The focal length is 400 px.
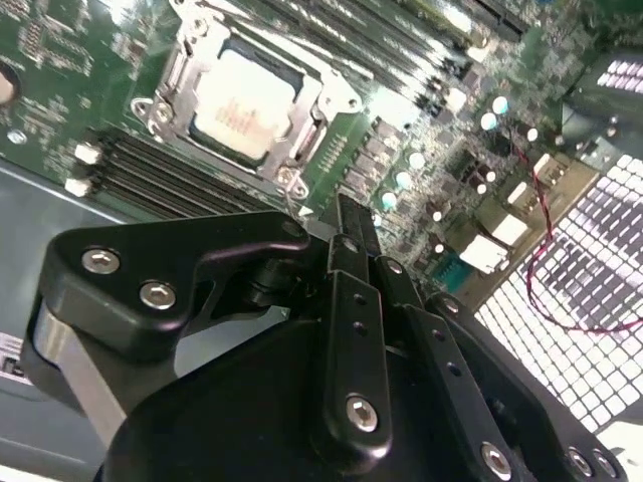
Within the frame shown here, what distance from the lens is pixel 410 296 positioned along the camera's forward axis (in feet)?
0.369

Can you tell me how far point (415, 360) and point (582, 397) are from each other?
113 mm

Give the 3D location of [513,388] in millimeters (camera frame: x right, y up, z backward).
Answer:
(46, -36, -94)

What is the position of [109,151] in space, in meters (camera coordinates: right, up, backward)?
(-0.111, 0.046, -0.207)

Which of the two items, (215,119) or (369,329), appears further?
(215,119)

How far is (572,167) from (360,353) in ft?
0.634

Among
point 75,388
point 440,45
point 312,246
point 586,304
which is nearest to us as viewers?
point 75,388

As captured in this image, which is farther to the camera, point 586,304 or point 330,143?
point 330,143

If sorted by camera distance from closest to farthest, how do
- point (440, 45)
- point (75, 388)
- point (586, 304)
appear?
point (75, 388), point (586, 304), point (440, 45)

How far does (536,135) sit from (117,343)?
0.710 ft

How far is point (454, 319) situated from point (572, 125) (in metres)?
0.166

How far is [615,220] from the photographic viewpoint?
17.5 centimetres

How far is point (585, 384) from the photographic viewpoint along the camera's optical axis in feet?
0.514

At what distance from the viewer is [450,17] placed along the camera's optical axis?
0.622 ft

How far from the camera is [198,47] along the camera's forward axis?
18.9cm

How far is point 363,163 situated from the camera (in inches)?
8.59

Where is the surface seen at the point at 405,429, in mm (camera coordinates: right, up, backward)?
(15, -34, -72)

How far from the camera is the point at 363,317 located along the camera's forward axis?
3.43 inches

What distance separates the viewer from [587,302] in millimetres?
170

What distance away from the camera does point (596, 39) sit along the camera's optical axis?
0.646 ft

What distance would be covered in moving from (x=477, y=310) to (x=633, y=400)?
93 millimetres

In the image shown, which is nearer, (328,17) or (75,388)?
(75,388)

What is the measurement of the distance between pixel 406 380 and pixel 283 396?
0.030 meters
